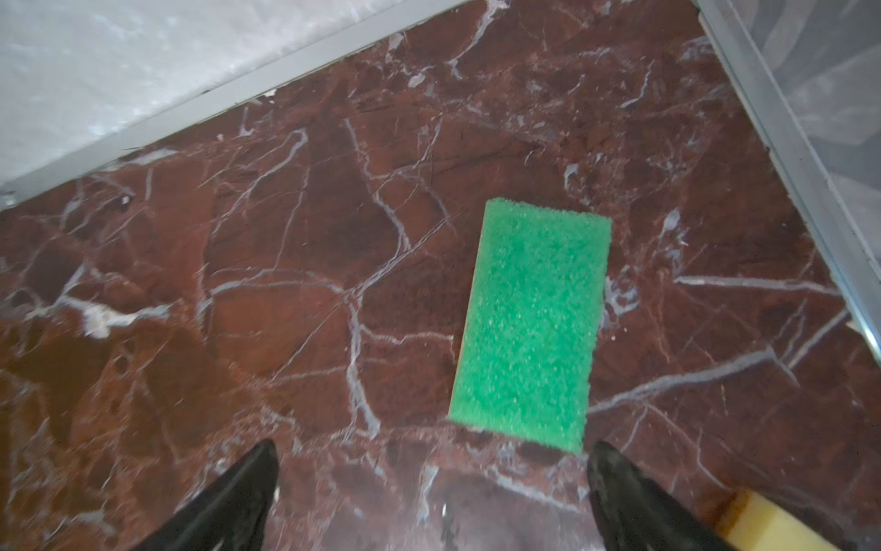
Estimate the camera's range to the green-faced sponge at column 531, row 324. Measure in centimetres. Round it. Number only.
17
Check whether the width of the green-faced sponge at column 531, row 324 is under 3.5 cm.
No
